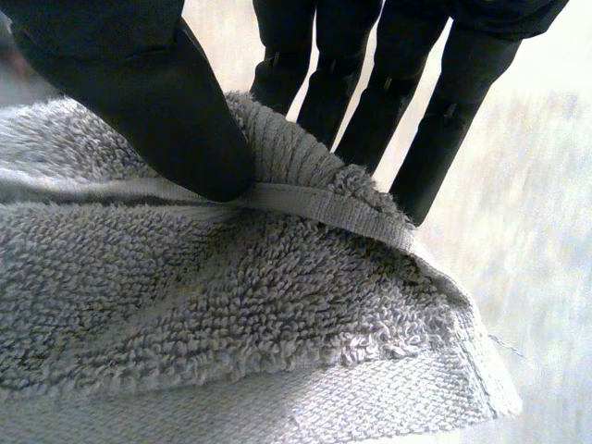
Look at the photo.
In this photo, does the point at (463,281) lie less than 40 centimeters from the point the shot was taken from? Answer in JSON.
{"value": false}

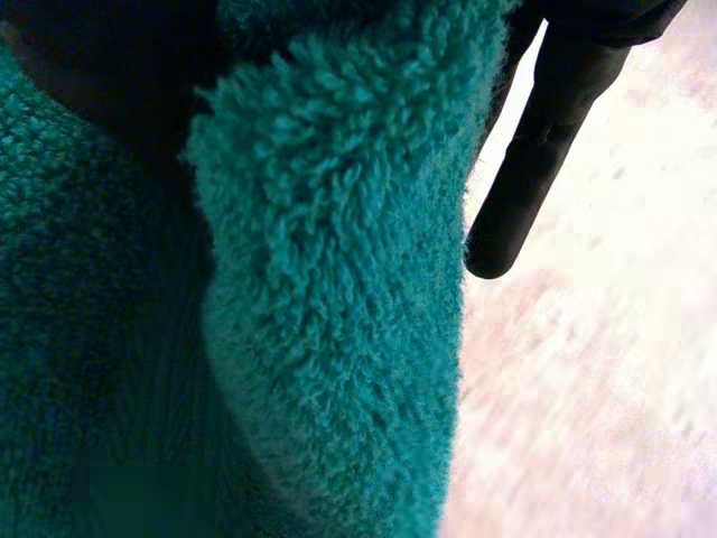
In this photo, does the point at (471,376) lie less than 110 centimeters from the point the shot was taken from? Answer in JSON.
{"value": true}

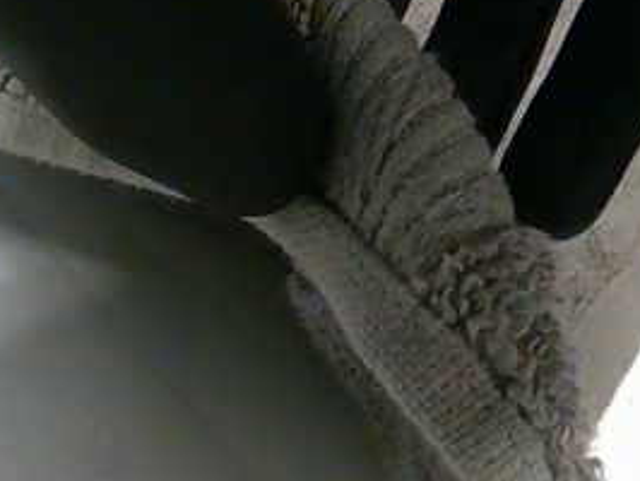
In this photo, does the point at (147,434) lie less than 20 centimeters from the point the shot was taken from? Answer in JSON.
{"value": true}

